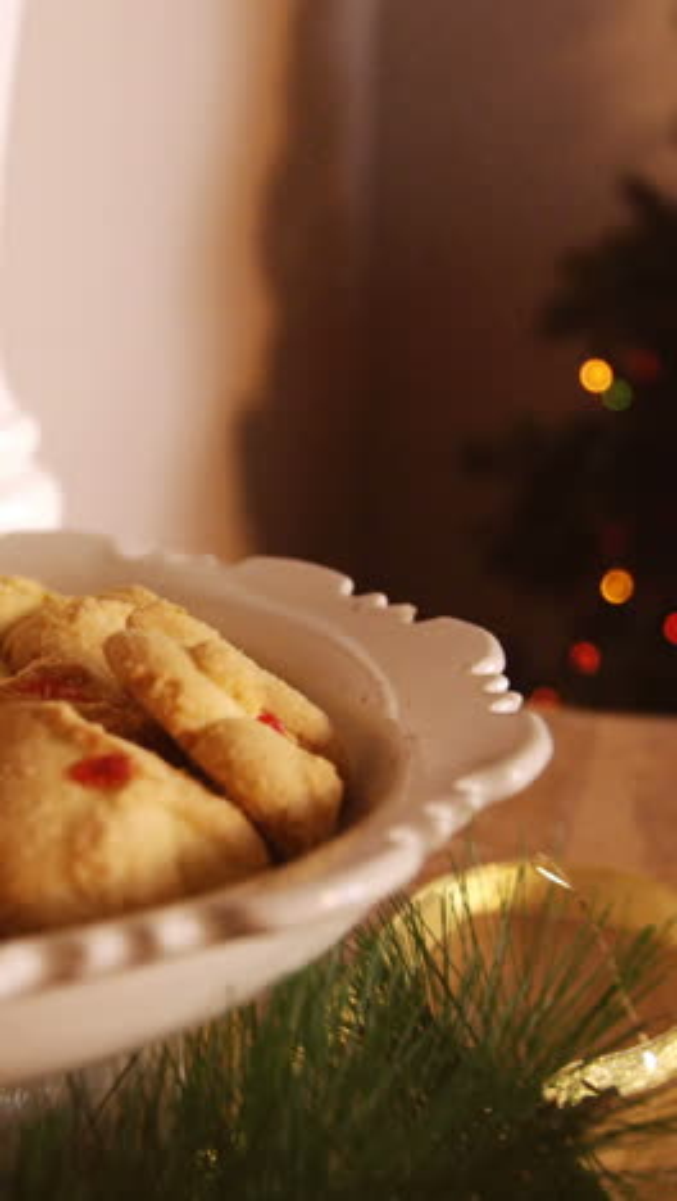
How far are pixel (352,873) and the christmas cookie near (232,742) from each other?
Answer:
2.4 in
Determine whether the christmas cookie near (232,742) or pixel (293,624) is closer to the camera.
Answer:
the christmas cookie near (232,742)
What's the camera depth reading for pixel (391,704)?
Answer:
20.6 in
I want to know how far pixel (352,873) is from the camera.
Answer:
16.9 in
